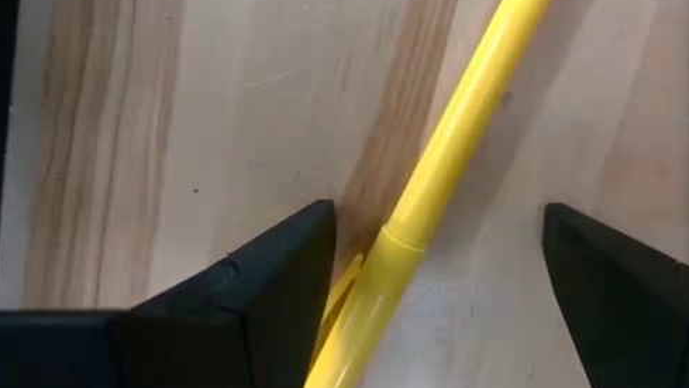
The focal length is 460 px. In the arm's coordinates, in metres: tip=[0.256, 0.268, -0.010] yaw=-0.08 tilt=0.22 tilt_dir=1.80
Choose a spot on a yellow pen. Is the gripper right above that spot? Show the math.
Yellow pen: at (444, 164)
Spot straight below the gripper: (447, 226)
Offset right in the image ≈ -0.001 m
Offset up in the image ≈ 0.018 m
Image right, in the arm's axes = (cos(yaw), sin(yaw)) = (cos(-0.08), sin(-0.08)) = (0.997, -0.080)
Image up, in the arm's axes = (-sin(yaw), cos(yaw)) = (0.080, 0.997)
Move = offset right × image right + offset up × image up = -0.001 × (0.997, -0.080) + 0.018 × (0.080, 0.997) = (0.000, 0.018) m
Goal = tip + move = (0.256, 0.268) + (0.000, 0.018) = (0.256, 0.286) m
Distance to move = √(0.000² + 0.018²) = 0.018 m
Lined up (within 0.02 m)? 0.018 < 0.02, so yes
